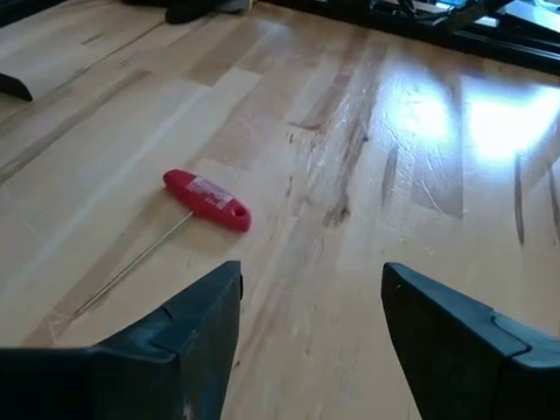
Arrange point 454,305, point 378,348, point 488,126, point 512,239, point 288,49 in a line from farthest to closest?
1. point 288,49
2. point 488,126
3. point 512,239
4. point 378,348
5. point 454,305

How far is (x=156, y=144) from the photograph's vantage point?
0.327 m

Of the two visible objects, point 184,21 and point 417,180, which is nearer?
point 417,180

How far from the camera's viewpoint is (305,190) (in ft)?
1.021

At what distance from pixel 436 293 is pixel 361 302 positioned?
6.63 inches

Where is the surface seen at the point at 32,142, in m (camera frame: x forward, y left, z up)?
(0.307, 0.207, 0.056)

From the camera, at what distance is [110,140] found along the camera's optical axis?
0.322m

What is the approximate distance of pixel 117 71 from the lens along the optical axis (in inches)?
15.83

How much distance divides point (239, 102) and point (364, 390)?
0.293m

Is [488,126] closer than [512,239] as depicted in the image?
No

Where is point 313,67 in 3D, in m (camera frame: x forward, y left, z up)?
(0.466, -0.040, 0.175)

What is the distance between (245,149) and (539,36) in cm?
53.1

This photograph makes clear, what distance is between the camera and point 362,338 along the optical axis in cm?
22.7

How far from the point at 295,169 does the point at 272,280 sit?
11.5 cm

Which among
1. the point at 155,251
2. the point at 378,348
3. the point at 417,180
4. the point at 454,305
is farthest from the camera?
the point at 417,180

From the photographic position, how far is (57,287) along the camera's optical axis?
0.730 ft

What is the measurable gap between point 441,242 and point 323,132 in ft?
0.499

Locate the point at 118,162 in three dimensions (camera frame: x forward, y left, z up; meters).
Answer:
(0.304, 0.132, 0.039)

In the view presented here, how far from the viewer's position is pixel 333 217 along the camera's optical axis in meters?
0.294

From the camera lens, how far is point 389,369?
0.216 metres

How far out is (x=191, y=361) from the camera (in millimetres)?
63

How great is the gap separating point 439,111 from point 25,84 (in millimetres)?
438

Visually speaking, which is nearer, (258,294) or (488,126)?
(258,294)
